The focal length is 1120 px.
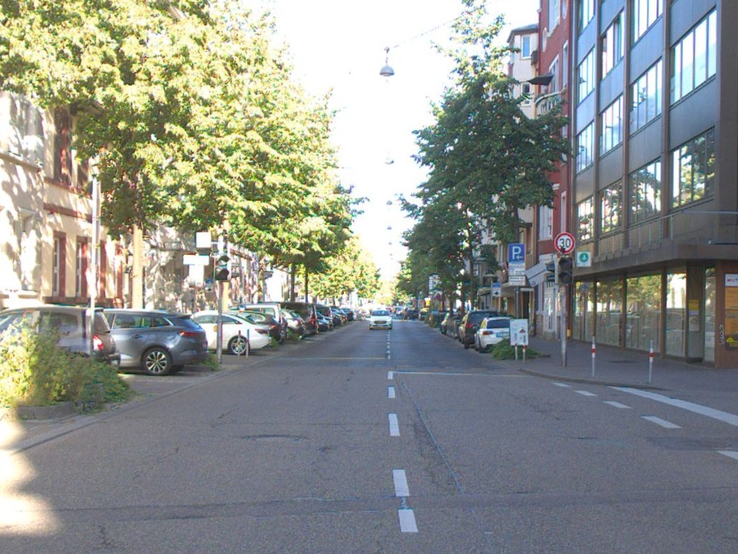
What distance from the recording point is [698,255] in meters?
29.1

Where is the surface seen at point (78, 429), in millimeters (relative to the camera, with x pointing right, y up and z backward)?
(-3680, -1841, -14344)

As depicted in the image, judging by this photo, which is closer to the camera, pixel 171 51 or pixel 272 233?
pixel 171 51

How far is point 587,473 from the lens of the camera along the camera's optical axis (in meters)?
10.5

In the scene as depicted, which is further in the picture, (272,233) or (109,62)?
(272,233)

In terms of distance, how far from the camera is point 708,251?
28.3 metres

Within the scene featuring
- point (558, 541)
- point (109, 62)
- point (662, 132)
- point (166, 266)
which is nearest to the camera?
point (558, 541)

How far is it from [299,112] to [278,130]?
1599mm

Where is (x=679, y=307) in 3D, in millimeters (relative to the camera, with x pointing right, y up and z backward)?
(9395, -858, -33469)

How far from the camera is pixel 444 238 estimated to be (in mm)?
62946

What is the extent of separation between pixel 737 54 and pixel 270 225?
21431 millimetres

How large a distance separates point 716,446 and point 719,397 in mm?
7780

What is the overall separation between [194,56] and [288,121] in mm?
13414

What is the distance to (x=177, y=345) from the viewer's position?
2590 centimetres

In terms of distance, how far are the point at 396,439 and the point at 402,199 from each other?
51.1 metres

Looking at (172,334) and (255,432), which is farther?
(172,334)

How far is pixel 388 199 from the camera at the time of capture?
64.9 meters

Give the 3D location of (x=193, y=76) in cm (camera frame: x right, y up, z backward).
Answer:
(-400, 437, -2604)

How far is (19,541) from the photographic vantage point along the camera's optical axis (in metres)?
7.48

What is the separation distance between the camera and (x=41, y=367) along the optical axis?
1646cm

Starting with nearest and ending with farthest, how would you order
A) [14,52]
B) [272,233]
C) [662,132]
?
[14,52], [662,132], [272,233]

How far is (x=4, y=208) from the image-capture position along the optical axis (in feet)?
109

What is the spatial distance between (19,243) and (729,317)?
812 inches
